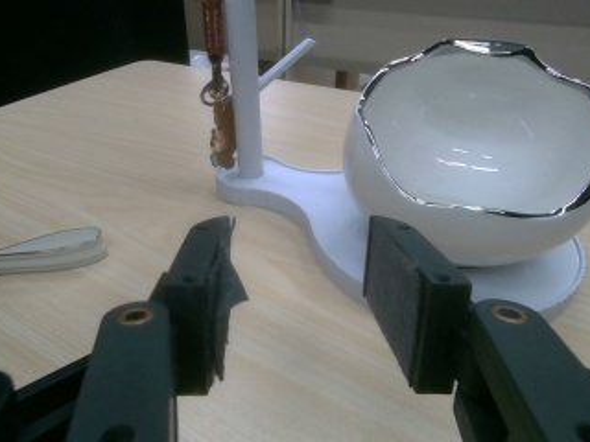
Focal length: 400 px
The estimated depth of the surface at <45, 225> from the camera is two hundred seventy-nine millimetres.
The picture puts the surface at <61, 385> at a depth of sixty-one millimetres.
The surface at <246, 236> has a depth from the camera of two hundred seventy-five millimetres.
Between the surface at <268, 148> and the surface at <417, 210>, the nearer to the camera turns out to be the surface at <417, 210>.
